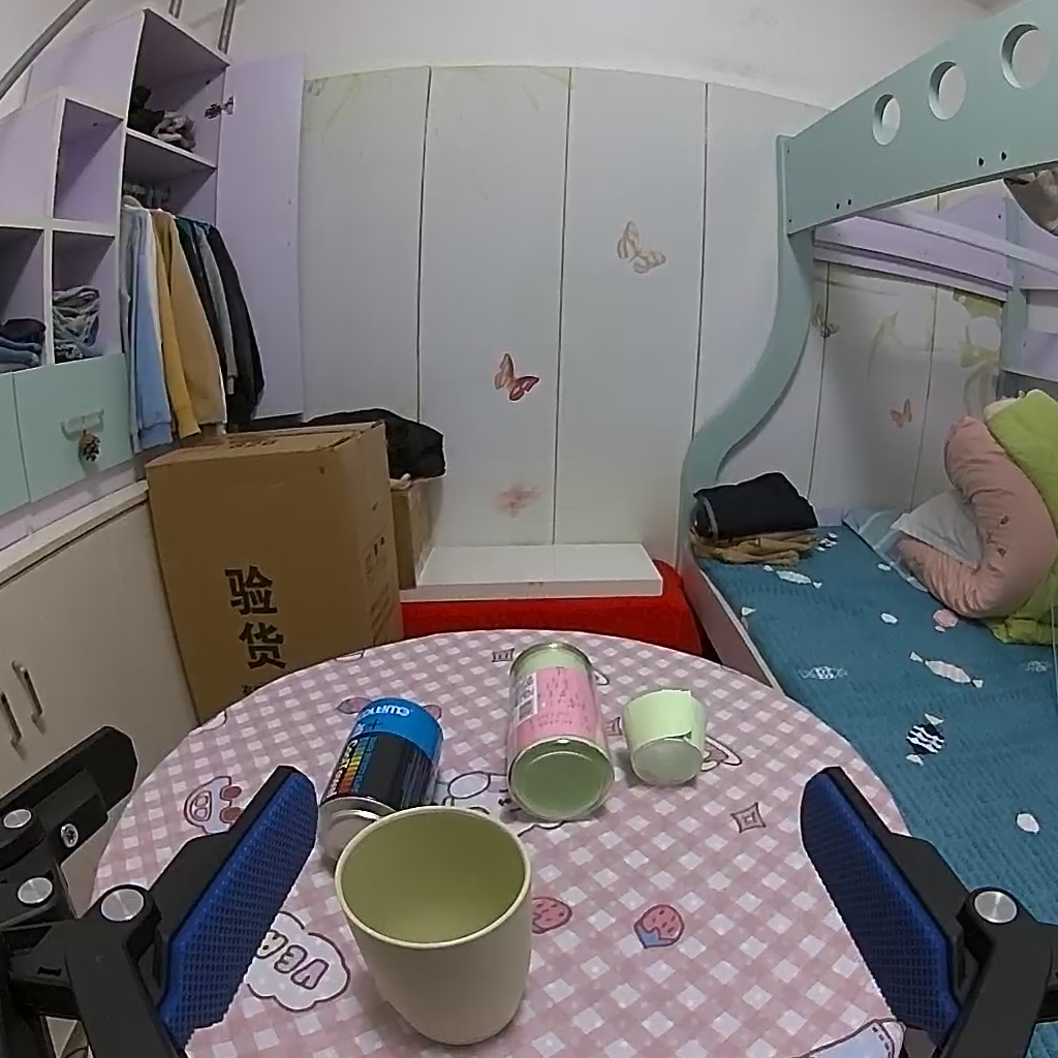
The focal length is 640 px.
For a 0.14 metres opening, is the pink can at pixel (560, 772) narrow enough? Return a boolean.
True
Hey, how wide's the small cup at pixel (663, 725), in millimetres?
54 millimetres.
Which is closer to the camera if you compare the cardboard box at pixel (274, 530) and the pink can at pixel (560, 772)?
The pink can.
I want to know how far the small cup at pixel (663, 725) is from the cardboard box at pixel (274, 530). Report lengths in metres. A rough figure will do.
0.94 metres.
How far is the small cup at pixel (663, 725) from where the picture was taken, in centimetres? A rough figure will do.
42 centimetres.
